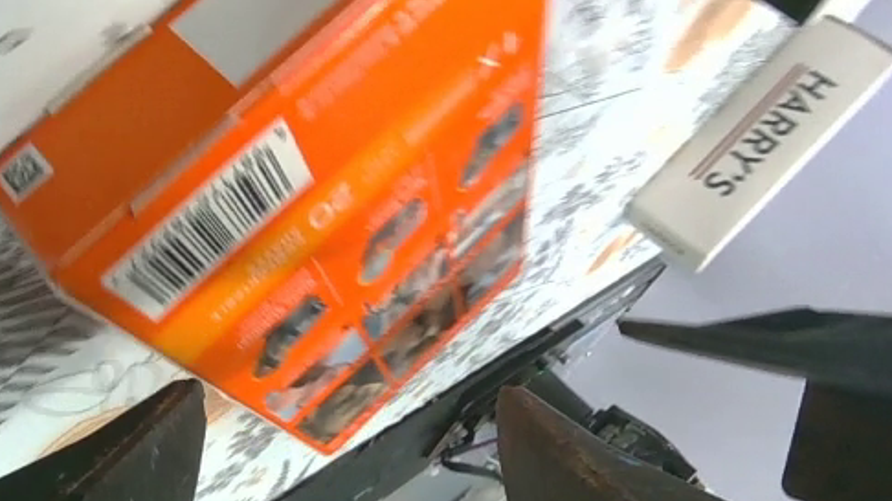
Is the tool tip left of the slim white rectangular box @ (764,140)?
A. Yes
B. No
A.
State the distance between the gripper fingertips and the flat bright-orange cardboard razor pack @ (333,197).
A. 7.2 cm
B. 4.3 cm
B.
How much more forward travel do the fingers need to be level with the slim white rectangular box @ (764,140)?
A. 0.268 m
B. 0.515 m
A.
